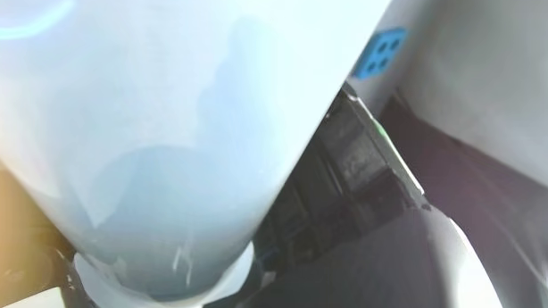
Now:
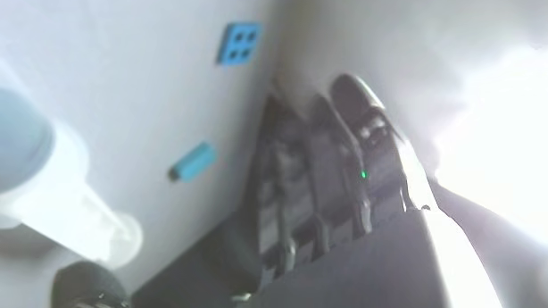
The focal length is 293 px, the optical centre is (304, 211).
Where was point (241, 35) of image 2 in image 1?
[385, 45]
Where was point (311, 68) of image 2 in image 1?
[447, 66]
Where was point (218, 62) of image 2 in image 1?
[353, 76]
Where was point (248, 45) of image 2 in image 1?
[388, 54]
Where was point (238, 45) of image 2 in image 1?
[379, 56]
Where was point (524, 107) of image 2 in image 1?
out of view
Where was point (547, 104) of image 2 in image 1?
out of view
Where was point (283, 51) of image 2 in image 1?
[419, 50]
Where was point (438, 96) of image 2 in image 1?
out of view
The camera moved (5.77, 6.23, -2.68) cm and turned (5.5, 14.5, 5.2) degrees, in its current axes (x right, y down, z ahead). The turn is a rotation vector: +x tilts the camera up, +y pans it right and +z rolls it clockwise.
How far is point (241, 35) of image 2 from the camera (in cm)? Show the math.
Match in image 1: (385, 45)
Lens distortion: small
With the camera's turn undone = (385, 45) rotated by (-5.5, -14.5, -5.2) degrees = (294, 82)
Shift in x = 294 − 241 = 53 px
Pixels from centre = 294 − 304 = -10 px
Depth = (focal length × move right − pixels from centre × move ahead) / shift = (293 × 5.77 − (-10) × (-2.68)) / 53 = (1690.61 − 26.8) / 53 = 1663.81 / 53 = 31.4 cm
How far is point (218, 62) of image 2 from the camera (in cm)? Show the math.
Match in image 1: (353, 76)
Lens distortion: small
With the camera's turn undone = (353, 76) rotated by (-5.5, -14.5, -5.2) degrees = (267, 109)
Shift in x = 267 − 218 = 49 px
Pixels from centre = 267 − 304 = -37 px
Depth = (focal length × move right − pixels from centre × move ahead) / shift = (293 × 5.77 − (-37) × (-2.68)) / 49 = (1690.61 − 99.16) / 49 = 1591.45 / 49 = 32.5 cm
